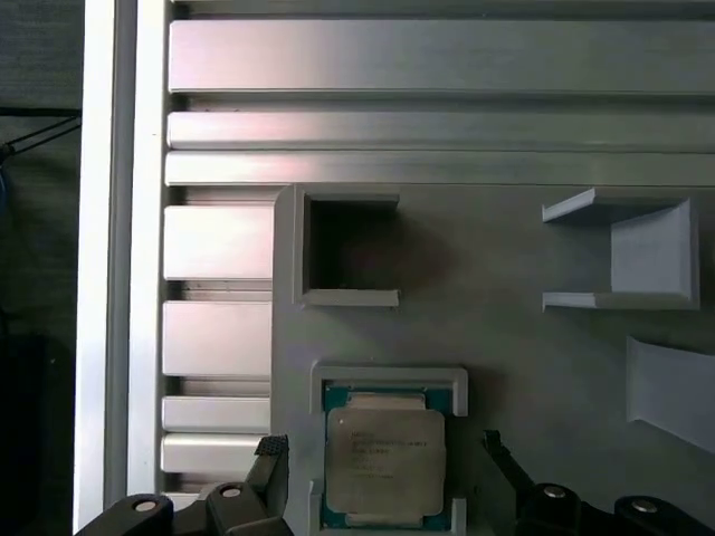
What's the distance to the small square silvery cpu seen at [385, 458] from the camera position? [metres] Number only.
0.159

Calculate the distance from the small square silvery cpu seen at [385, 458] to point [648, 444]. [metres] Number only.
0.106

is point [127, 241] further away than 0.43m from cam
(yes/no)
No.

